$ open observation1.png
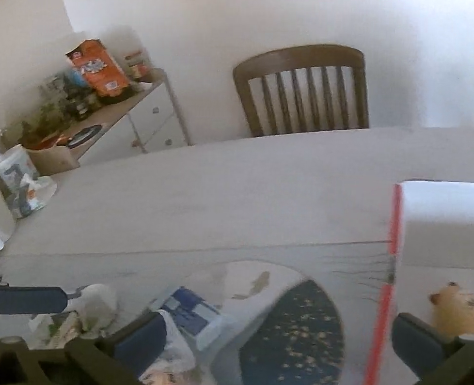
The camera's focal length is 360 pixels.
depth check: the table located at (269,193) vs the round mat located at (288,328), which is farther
the table
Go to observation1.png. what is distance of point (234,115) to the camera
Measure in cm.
140.1 cm
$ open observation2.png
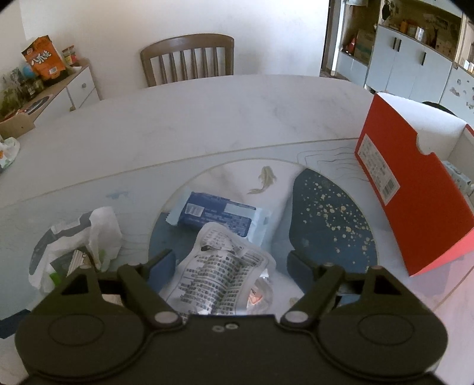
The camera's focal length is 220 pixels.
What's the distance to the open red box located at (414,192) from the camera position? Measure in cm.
17.7 cm
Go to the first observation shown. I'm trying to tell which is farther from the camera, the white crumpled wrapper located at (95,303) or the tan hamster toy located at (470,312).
the white crumpled wrapper
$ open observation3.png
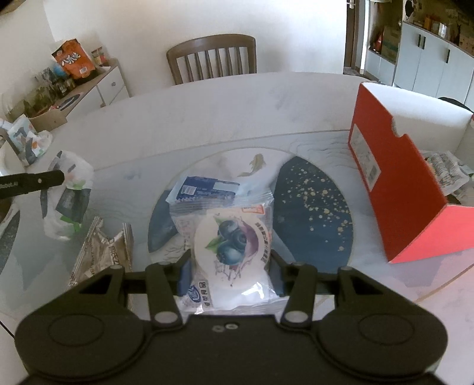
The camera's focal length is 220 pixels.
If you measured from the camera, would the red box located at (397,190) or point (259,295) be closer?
point (259,295)
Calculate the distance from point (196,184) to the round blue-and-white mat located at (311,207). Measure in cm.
14.4 cm
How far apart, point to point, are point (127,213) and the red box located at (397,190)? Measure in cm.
33.1 cm
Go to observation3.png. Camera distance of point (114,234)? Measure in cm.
26.2 cm
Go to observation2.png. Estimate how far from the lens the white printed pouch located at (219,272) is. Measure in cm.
14.5 cm
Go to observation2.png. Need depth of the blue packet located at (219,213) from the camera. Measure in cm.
22.3 cm
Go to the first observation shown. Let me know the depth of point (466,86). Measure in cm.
106.9 cm
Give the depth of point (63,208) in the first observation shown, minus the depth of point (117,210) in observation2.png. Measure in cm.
47.9 cm
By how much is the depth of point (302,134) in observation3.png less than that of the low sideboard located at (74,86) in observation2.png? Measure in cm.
33.0 cm
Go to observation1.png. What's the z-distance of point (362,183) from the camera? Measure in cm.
49.9 cm
